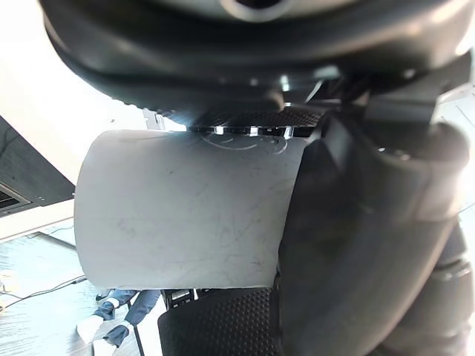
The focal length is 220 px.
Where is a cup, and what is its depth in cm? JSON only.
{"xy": [178, 215], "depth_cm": 7.5}
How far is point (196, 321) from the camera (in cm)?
12.1
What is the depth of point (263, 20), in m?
0.038
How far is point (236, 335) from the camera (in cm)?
10.3
